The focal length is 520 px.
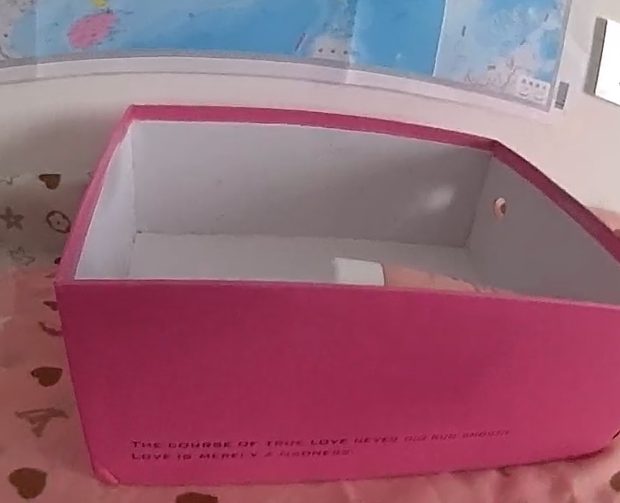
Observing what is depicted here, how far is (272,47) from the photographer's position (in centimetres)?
38.6

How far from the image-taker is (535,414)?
0.22 meters

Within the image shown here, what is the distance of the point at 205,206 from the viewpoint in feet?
1.30

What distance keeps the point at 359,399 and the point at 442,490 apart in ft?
0.25

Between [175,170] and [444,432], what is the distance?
265 millimetres

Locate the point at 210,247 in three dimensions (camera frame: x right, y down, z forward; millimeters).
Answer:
(-75, -4, 391)

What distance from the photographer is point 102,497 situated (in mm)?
191

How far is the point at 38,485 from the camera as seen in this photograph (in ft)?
0.62

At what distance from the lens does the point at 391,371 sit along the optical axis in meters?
0.19

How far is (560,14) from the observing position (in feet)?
1.36

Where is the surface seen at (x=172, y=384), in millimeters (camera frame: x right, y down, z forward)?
(-49, 47, 177)

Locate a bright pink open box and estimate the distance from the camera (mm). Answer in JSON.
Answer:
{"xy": [372, 387], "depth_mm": 195}

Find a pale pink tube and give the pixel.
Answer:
(423, 279)

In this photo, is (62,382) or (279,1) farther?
(279,1)

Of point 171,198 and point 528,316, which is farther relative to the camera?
point 171,198

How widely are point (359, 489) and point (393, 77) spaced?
1.068 ft

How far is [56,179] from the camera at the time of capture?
36.7cm

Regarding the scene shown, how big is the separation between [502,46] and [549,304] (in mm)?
320

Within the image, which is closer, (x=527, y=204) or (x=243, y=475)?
(x=243, y=475)
